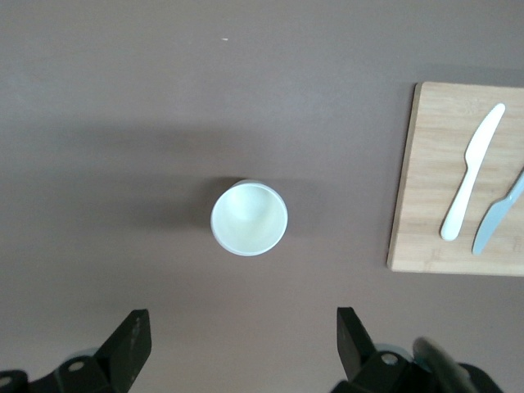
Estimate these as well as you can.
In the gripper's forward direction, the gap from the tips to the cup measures 23.9 cm.
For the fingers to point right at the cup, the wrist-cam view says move up.
